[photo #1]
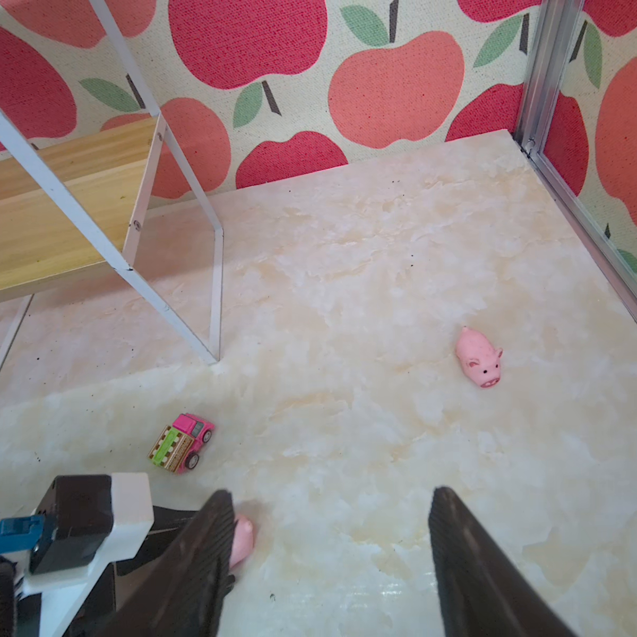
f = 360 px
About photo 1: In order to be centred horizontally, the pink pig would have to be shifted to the left.
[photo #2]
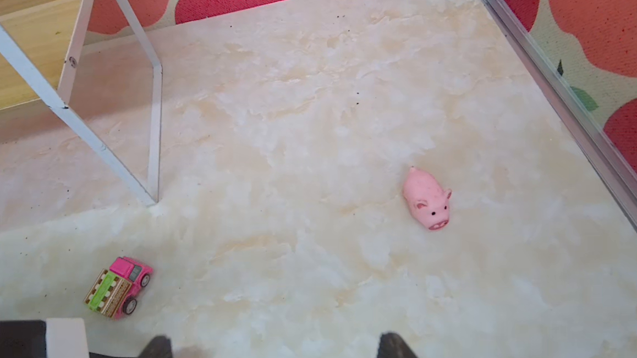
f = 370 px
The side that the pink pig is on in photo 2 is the right.
